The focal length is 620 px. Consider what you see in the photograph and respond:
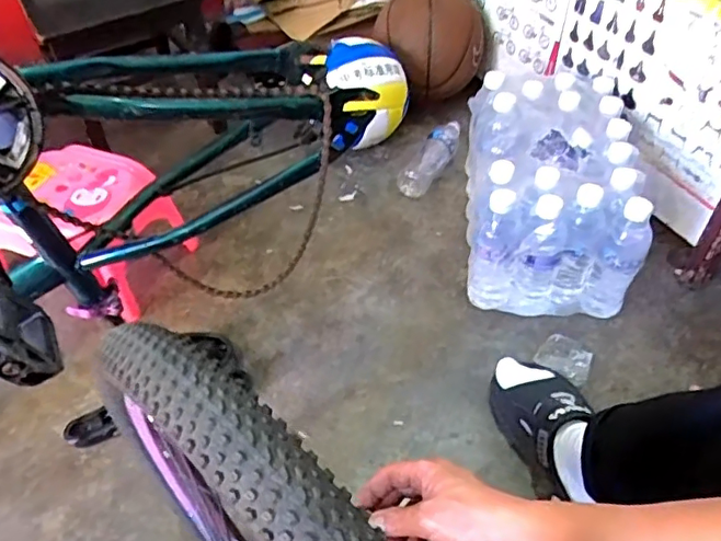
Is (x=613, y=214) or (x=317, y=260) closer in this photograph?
(x=613, y=214)

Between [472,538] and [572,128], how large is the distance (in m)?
0.705

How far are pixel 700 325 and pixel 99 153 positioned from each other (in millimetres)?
993

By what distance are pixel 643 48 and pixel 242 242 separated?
0.745 meters

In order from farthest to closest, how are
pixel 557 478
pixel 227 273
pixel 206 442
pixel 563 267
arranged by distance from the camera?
pixel 227 273, pixel 563 267, pixel 557 478, pixel 206 442

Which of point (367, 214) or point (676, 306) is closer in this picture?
point (676, 306)

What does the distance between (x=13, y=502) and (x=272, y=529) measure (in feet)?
2.292

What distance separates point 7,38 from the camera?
140.0 centimetres

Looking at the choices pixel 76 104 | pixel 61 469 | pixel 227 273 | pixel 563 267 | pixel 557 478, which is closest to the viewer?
pixel 76 104

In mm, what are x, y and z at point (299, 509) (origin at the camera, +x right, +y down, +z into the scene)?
(-28, 111, 287)

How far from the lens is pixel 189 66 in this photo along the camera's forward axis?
0.655 m

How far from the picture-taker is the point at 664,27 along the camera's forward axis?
3.059ft

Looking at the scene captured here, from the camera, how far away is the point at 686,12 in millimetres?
882

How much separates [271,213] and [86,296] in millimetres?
500

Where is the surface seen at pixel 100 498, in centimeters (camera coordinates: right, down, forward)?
(-33.8, 29.7, 80.2)

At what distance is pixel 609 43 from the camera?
40.26 inches

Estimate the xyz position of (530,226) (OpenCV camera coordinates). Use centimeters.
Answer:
(23.6, -6.1, 85.5)

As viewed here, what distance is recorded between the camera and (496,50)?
129.2 cm

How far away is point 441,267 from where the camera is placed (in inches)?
41.59

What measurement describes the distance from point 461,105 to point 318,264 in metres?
0.521

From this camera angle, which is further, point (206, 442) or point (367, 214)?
point (367, 214)

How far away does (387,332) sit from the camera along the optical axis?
97.0 cm

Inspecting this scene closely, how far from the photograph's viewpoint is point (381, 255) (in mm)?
1068
